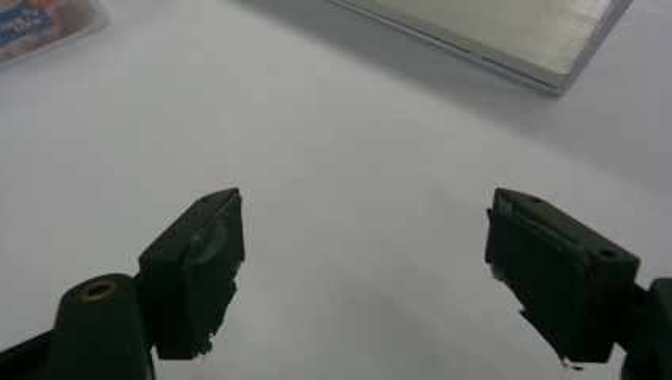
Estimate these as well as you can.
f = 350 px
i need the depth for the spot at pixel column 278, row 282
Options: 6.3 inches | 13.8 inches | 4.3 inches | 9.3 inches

6.3 inches

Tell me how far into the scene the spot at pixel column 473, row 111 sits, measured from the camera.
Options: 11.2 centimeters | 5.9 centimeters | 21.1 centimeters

21.1 centimeters

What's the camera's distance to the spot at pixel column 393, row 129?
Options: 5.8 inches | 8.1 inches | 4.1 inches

8.1 inches

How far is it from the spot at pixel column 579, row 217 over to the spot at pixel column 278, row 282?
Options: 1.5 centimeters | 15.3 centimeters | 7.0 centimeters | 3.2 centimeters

15.3 centimeters

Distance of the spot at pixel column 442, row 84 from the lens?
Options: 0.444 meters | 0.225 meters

0.225 meters

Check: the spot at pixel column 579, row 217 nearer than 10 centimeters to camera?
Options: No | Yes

No

